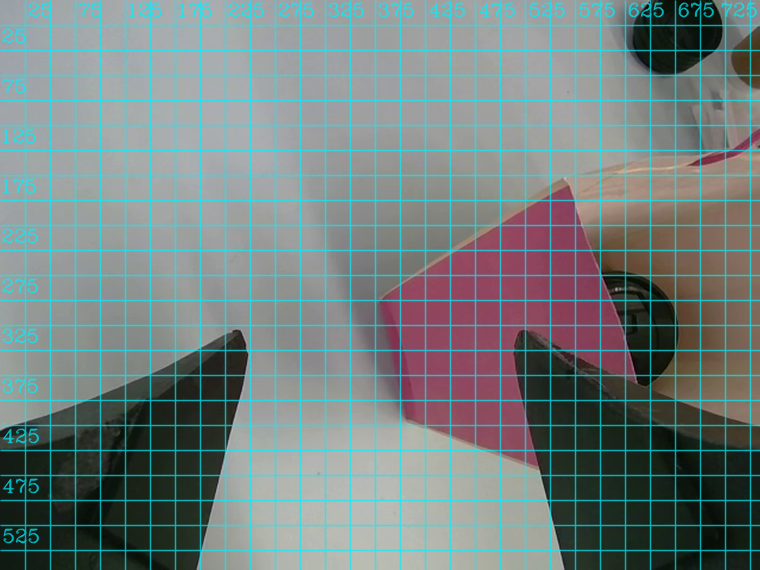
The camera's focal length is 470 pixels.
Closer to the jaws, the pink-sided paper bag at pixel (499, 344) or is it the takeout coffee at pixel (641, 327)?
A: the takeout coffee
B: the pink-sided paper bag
B: the pink-sided paper bag
